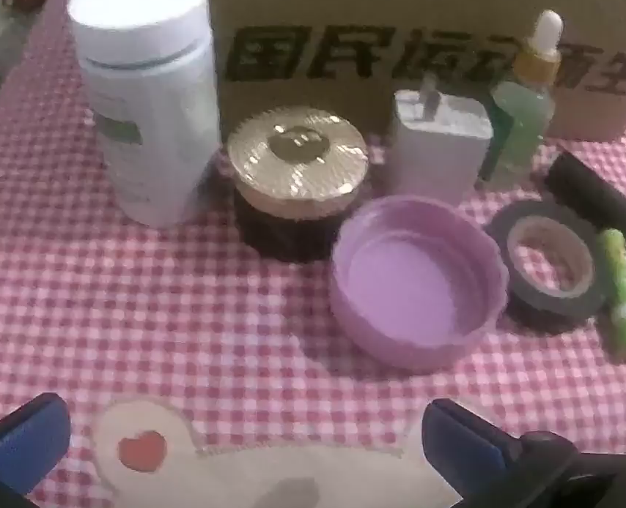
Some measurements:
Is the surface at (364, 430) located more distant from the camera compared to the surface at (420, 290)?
nope
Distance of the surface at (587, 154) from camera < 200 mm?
nope
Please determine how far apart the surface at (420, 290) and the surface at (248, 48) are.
roughly 134 mm
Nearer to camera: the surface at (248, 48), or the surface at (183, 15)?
the surface at (183, 15)
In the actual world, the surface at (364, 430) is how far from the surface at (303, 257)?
roughly 85 mm
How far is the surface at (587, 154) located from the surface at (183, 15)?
roughly 259 mm
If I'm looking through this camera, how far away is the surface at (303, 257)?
roughly 255 mm
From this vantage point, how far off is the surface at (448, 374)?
roughly 231 mm
